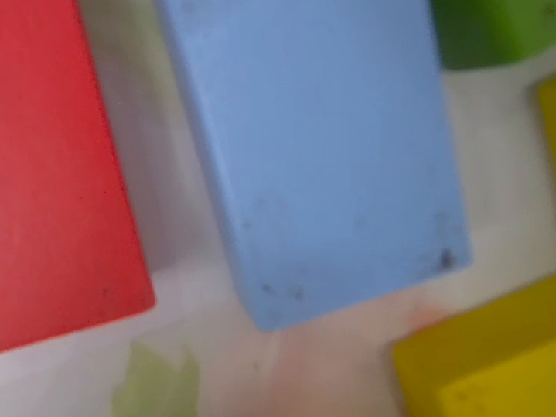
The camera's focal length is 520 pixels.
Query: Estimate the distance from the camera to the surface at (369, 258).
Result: ~77 mm
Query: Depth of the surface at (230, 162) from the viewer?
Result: ~71 mm
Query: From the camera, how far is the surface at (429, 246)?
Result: ~79 mm
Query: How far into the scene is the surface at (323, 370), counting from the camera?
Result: ~94 mm
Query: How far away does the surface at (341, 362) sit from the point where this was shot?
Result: ~94 mm
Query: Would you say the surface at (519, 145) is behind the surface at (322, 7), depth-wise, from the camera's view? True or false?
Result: True
